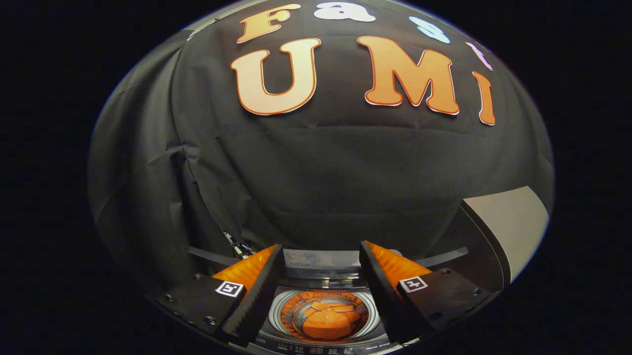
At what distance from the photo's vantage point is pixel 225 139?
1.699 ft

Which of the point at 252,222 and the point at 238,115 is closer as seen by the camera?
the point at 238,115

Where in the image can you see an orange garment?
(328, 320)

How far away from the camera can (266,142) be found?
0.506 meters

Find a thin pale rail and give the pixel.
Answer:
(207,256)

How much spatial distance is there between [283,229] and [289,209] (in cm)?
14.6

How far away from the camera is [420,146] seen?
1.452 ft

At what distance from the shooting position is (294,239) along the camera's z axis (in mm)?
736

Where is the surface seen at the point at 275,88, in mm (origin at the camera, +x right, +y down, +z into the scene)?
(-139, -335, 401)

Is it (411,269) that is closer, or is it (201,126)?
(411,269)

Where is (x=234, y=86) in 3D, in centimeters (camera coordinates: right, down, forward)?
(-30.2, -39.2, 40.5)

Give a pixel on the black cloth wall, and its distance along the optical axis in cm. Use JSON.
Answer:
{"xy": [316, 177], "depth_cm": 54.8}

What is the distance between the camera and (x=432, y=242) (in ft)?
2.165

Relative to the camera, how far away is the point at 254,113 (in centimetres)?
45.1

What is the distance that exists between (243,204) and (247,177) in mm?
165

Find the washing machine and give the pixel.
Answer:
(321, 345)

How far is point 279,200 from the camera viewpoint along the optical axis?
62.6cm

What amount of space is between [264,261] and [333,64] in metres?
0.529

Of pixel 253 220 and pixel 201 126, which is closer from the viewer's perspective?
pixel 201 126

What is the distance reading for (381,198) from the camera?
0.560 metres

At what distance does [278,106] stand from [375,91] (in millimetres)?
294

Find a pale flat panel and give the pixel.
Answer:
(508,227)
